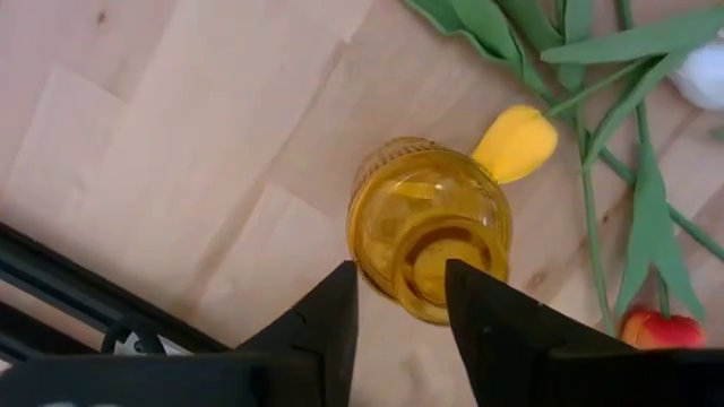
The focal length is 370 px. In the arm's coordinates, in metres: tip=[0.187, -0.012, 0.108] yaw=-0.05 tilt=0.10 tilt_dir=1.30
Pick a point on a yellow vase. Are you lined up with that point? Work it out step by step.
Yellow vase: pixel (430, 227)
Going straight down, the gripper lands at: (398, 270)
Offset right in the image ≈ 0.009 m
Offset up in the image ≈ 0.012 m
Image right, in the arm's axes = (cos(yaw), sin(yaw)) = (cos(-0.05), sin(-0.05)) = (0.999, -0.050)
Image up, in the arm's axes = (-sin(yaw), cos(yaw)) = (0.050, 0.999)
Move = offset right * image right + offset up * image up = 0.009 * (0.999, -0.050) + 0.012 * (0.050, 0.999) = (0.010, 0.012) m
New position = tip + move = (0.187, -0.012) + (0.010, 0.012) = (0.197, 0.000) m
Distance to move = sqrt(0.010^2 + 0.012^2) = 0.016 m
Lined up (within 0.02 m)? 0.016 < 0.02, so yes
